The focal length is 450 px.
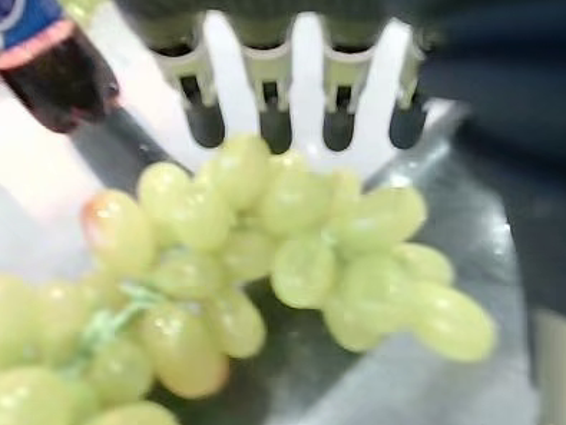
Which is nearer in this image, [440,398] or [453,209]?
[440,398]

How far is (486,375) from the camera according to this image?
6.41 inches

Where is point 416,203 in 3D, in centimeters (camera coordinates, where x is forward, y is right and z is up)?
(16.8, 5.0, 0.3)

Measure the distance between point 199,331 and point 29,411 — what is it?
5.7 centimetres

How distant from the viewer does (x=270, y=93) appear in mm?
151

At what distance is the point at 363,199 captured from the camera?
17.3 cm

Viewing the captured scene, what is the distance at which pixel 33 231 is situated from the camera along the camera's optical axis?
0.299 metres

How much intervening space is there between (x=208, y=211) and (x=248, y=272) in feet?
0.109

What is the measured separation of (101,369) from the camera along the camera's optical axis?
0.497 feet

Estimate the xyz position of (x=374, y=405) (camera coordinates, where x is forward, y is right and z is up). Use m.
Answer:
(0.168, 0.036, -0.076)

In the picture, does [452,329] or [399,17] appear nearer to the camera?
[399,17]

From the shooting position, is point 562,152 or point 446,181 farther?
point 446,181

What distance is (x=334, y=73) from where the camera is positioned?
0.141 meters

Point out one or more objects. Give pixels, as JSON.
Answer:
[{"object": "grapes", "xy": [198, 289]}]

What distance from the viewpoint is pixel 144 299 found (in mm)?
169

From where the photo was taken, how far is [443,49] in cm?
6.3

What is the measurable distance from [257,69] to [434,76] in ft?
0.277

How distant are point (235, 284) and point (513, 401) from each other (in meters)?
0.116
